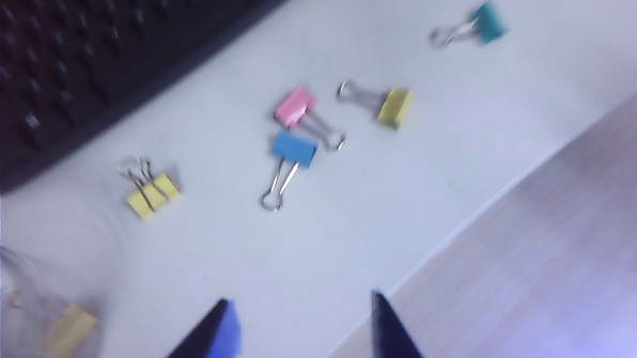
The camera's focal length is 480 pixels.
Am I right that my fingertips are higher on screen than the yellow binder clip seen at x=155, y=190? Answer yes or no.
No
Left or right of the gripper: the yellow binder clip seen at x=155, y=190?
left
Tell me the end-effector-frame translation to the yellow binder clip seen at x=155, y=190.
Left by 4.4 in; down by 4.0 in; forward by 6.7 in
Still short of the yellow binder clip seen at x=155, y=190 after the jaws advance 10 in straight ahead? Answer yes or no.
No
